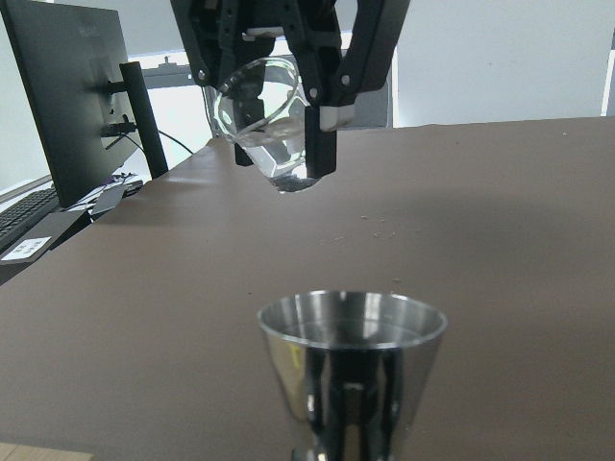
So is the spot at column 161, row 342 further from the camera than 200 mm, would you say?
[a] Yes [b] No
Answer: a
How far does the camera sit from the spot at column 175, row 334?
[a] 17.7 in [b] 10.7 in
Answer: a
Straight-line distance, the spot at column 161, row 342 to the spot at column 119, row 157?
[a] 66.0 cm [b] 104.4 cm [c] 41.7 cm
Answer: a
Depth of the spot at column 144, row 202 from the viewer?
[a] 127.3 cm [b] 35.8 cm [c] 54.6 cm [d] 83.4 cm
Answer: d
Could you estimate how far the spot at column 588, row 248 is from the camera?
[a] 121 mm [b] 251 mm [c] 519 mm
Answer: c
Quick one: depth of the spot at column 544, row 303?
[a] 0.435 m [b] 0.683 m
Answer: a
